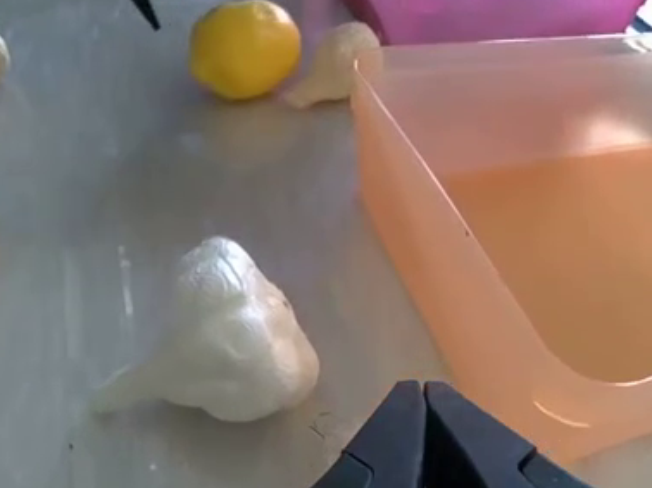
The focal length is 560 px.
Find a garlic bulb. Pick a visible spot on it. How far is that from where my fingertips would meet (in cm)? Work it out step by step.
Where the fingertips would meet: at (431, 405), depth ≈ 10.9 cm
Garlic bulb: at (225, 335), depth ≈ 16.4 cm
Forward = object depth - fingertip depth = 16.4 - 10.9 = 5.5 cm
Right of the fingertips ≈ -5.5 cm
Down from the fingertips ≈ -1.1 cm
Total distance = sqrt(forward^2 + right^2 + down^2) = sqrt(5.5^2 + (-5.5)^2 + (-1.1)^2) = 7.9 cm
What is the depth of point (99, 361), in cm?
20.6
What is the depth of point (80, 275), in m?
0.231
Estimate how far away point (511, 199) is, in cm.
29.9
